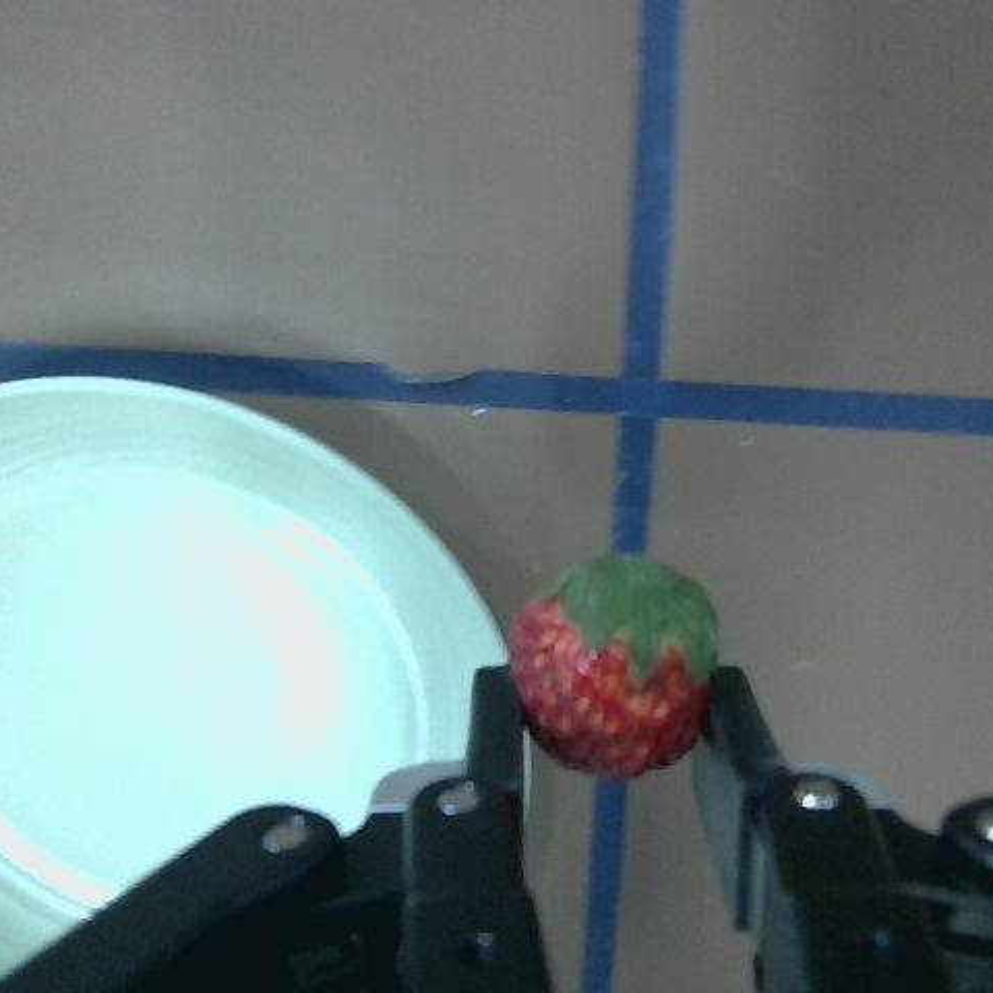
will need to grip the small red strawberry, how wide is it
Use millimeters. Reply in plain English.
31 mm
Is it the plate or the small red strawberry that's closer to the camera? Reply in plain English.
The small red strawberry, I think.
